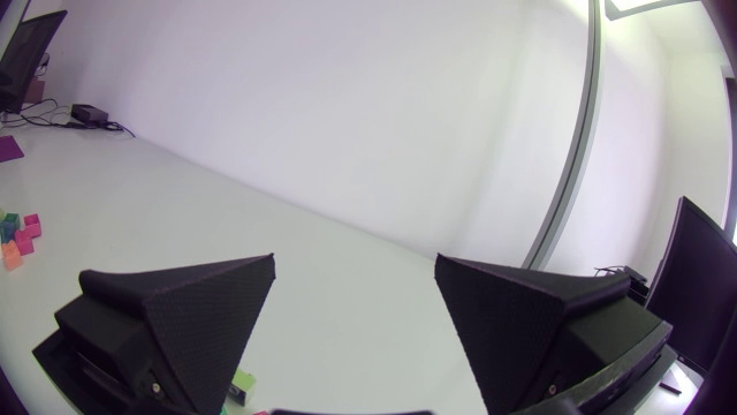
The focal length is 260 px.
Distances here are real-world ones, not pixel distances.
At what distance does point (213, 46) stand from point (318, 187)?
61.7 cm

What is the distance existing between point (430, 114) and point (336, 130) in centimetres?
28.3

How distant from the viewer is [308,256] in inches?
20.18

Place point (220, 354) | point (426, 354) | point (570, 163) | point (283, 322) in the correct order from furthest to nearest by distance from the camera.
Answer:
point (570, 163) > point (426, 354) > point (283, 322) > point (220, 354)

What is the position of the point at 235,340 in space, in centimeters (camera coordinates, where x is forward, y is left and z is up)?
(7.5, 4.4, -5.2)

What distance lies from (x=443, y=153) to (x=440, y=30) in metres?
0.40

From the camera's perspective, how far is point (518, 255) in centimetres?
83.4

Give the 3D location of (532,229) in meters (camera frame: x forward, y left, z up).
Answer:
(0.815, -0.645, -0.133)

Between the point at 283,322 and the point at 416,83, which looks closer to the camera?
the point at 283,322

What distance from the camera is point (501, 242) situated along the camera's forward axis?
0.82m

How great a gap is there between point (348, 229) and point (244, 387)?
0.60 m

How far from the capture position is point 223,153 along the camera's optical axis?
767mm

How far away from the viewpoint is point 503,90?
0.72 metres

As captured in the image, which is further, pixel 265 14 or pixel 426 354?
pixel 265 14

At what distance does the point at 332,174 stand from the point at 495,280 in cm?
72.4

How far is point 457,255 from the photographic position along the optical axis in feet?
2.73

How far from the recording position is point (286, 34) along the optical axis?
0.69 meters

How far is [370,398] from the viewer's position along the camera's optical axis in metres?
0.23

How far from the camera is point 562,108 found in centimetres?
72.2

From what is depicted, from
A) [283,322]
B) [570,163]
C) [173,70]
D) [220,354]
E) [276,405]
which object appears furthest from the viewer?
[173,70]

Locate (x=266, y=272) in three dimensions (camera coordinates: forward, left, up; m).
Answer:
(0.103, 0.039, -0.033)

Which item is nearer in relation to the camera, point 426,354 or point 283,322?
point 283,322

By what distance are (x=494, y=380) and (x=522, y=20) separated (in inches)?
41.86
